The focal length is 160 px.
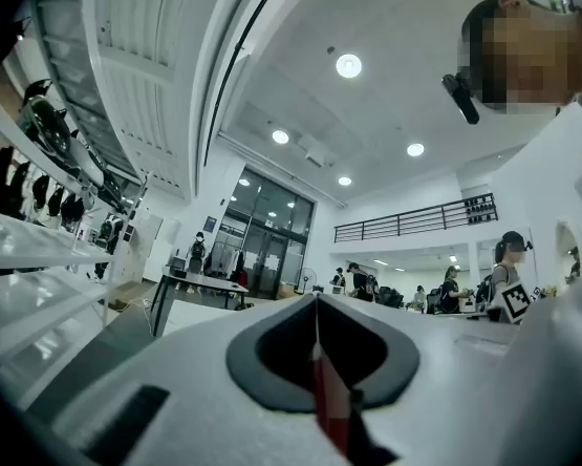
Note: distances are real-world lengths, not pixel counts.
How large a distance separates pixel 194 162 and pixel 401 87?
499.7 cm

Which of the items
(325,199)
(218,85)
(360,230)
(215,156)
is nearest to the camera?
(218,85)

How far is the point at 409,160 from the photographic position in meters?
4.106

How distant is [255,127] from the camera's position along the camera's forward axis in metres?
4.879

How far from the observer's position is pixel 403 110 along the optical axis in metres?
2.857

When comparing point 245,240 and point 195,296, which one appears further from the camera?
point 245,240

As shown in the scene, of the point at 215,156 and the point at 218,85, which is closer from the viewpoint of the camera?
the point at 218,85

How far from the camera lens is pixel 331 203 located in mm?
7651

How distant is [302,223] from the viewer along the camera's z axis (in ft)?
23.161

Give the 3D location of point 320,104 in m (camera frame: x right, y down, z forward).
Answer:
(0.744, -3.622, 3.589)

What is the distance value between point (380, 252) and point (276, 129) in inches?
224.79

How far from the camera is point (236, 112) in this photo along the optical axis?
14.566 ft

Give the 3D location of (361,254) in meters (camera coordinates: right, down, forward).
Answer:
(2.780, 0.898, 5.923)

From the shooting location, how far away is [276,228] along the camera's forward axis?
20.645 feet

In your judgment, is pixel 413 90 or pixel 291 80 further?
pixel 291 80

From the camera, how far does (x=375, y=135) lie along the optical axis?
3.882 metres

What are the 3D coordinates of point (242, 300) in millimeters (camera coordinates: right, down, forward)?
(-729, 1012, 2283)

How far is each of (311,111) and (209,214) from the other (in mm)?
4453

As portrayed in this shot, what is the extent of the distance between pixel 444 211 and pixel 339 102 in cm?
453.6

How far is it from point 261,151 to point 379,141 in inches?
166.52

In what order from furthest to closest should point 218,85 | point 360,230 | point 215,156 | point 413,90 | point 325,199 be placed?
point 325,199
point 360,230
point 215,156
point 413,90
point 218,85

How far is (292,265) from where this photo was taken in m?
6.480

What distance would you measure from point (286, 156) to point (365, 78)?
3.879 m
